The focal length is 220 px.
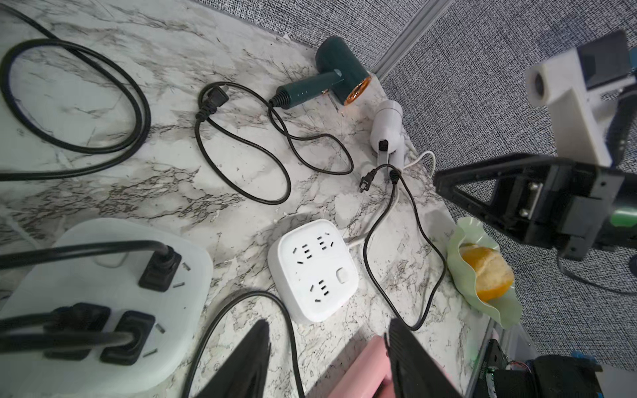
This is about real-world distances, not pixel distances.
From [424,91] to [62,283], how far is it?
2.559ft

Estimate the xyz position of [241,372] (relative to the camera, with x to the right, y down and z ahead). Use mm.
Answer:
(-24, 46, 65)

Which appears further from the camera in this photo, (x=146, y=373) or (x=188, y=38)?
(x=188, y=38)

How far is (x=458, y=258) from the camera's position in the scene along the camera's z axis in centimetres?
42.4

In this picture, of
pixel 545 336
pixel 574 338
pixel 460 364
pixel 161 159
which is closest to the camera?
pixel 161 159

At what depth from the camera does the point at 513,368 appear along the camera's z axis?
1.328ft

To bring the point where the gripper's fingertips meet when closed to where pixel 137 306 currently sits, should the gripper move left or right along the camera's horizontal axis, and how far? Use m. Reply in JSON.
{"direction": "left", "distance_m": 0.125}

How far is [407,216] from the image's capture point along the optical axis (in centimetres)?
46.5

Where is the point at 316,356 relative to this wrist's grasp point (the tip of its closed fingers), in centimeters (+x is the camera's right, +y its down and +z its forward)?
(-1.0, 10.3, 14.2)

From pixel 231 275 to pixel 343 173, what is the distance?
237mm

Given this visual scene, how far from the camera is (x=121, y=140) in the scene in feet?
0.673

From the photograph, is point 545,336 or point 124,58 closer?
point 124,58

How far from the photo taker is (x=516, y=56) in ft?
1.690

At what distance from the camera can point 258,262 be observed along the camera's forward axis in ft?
0.787

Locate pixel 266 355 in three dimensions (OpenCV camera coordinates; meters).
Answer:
(-0.024, 0.057, 0.089)

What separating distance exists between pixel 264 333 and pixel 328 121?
39.6 centimetres

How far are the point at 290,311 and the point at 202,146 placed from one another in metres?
0.192

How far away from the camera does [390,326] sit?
0.081m

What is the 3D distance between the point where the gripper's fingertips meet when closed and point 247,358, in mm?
36

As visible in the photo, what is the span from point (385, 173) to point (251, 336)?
17.48 inches

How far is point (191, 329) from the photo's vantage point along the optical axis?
163 millimetres

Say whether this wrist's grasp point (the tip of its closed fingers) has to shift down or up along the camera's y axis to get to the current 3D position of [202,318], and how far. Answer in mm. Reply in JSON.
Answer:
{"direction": "down", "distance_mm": 43}

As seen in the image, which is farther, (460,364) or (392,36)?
(392,36)

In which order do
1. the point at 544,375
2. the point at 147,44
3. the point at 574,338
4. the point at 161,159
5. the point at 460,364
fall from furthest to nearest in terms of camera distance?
the point at 574,338
the point at 460,364
the point at 544,375
the point at 147,44
the point at 161,159

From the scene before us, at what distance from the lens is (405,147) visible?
0.597 m

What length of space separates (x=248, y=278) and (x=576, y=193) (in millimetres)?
276

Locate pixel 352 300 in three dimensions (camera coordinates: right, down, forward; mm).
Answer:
(36, 121, 294)
